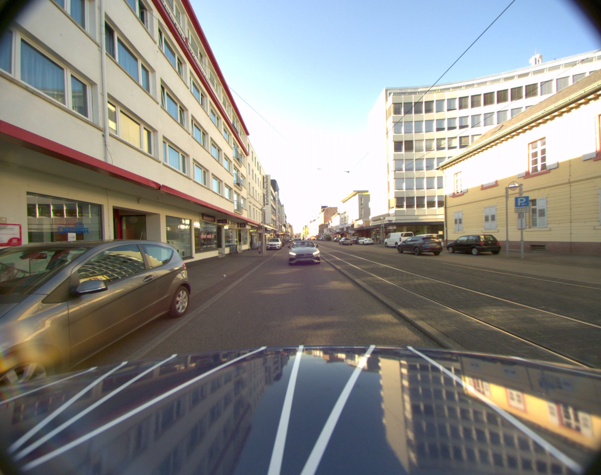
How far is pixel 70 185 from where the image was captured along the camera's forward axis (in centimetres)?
610

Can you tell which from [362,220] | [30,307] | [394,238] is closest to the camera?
[30,307]

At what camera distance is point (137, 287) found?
10.5 feet

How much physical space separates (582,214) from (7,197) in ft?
79.0

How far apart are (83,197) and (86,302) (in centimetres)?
633

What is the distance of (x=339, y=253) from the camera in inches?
788

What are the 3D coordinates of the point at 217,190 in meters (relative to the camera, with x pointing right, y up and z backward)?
(-7.22, 4.28, -18.14)

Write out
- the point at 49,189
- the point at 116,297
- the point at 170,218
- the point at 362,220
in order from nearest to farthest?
the point at 116,297, the point at 49,189, the point at 170,218, the point at 362,220

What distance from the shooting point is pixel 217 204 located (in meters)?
17.4

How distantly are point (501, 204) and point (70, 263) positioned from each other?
2406cm

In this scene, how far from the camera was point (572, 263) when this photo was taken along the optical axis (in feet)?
34.0

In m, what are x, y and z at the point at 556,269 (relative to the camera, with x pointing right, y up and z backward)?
(11.27, -1.29, -9.32)

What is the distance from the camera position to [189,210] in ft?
40.0

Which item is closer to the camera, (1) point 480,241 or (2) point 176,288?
(2) point 176,288

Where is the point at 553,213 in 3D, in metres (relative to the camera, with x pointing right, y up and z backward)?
(16.22, 1.72, -13.61)

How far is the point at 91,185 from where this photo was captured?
20.1 feet

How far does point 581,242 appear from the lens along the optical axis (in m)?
12.3

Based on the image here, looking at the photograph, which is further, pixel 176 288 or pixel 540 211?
pixel 540 211

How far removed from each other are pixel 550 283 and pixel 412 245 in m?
10.4

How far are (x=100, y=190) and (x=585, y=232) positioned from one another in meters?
23.5

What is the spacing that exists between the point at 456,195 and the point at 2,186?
28489 millimetres

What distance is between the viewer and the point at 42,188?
544cm

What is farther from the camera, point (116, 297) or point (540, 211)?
point (540, 211)
